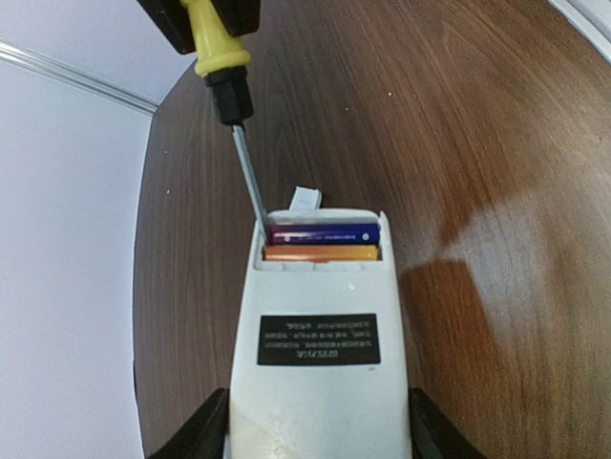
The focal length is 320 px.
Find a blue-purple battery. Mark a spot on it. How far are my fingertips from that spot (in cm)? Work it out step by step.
Where the fingertips would meet: at (317, 405), depth ~ 9.3 cm
Blue-purple battery: at (357, 233), depth ~ 12.6 cm
Ahead = object depth - fingertip depth = 12.6 - 9.3 = 3.3 cm
Right of the fingertips ~ 1.6 cm
Down from the fingertips ~ -5.5 cm
Straight-line distance = sqrt(ahead**2 + right**2 + down**2) = sqrt(3.3**2 + 1.6**2 + (-5.5)**2) = 6.6 cm
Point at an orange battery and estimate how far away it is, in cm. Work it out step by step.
Location: (319, 253)
Edge pixels: (265, 253), (377, 254)
Span in the image = sqrt((377 - 265)**2 + (254 - 253)**2) = 112 px
Actual span ~ 4.2 cm
Distance = focal length * actual span / span in the image = 320 * 4.2 / 112 = 12.0 cm
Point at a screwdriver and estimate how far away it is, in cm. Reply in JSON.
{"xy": [223, 59], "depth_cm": 8.5}
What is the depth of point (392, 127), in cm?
22.6
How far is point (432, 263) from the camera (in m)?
0.187
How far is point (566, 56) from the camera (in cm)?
14.2
